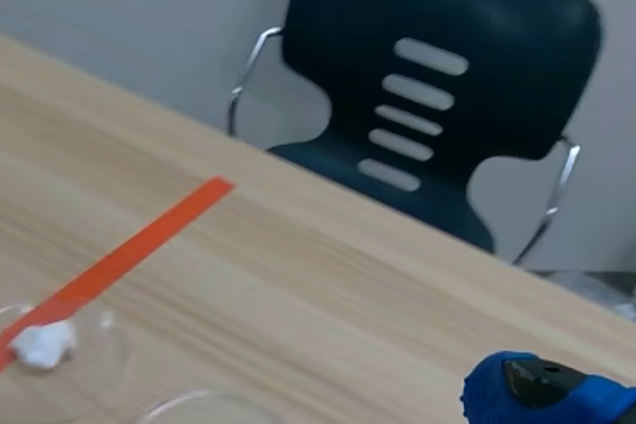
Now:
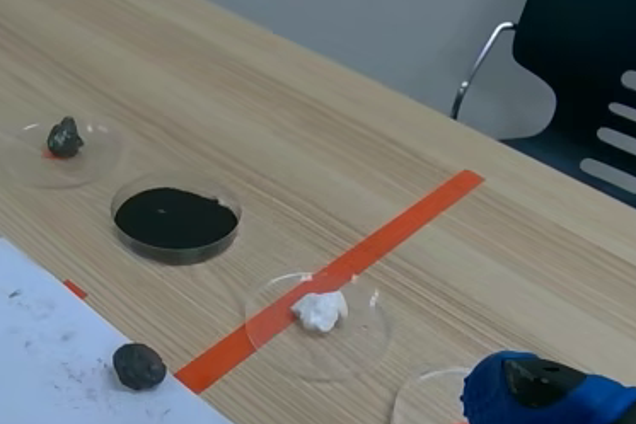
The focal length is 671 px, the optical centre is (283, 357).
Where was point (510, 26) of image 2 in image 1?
[277, 31]
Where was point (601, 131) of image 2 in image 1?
[372, 133]
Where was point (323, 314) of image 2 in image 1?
[46, 348]
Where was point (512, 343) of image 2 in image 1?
[262, 356]
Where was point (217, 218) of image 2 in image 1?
out of view
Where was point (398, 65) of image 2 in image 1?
[173, 72]
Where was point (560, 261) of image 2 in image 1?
[312, 266]
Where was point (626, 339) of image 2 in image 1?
[378, 341]
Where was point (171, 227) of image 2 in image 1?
out of view
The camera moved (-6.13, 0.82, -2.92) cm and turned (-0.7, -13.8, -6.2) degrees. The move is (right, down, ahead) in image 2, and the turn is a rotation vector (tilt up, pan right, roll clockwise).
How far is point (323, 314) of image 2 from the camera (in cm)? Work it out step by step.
Same point in image 1: (46, 348)
Lens distortion: small
Corrected for the turn = (46, 348) rotated by (0.7, 13.8, 6.2) degrees = (219, 325)
Disparity in x = 219 − 323 = -104 px
Pixels from centre = 219 − 283 = -64 px
Depth = (focal length × move right − pixels from centre × move ahead) / disparity = (671 × (-6.13) − (-64) × (-2.92)) / (-104) = (-4113.23 − 186.88) / (-104) = -4300.11 / (-104) = 41.3 cm
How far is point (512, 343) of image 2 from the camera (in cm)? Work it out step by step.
Same point in image 1: (262, 356)
Lens distortion: small
Corrected for the turn = (262, 356) rotated by (0.7, 13.8, 6.2) degrees = (426, 354)
Disparity in x = 426 − 512 = -86 px
Pixels from centre = 426 − 283 = 143 px
Depth = (focal length × move right − pixels from centre × move ahead) / disparity = (671 × (-6.13) − 143 × (-2.92)) / (-86) = (-4113.23 − (-417.56)) / (-86) = -3695.67 / (-86) = 43.0 cm
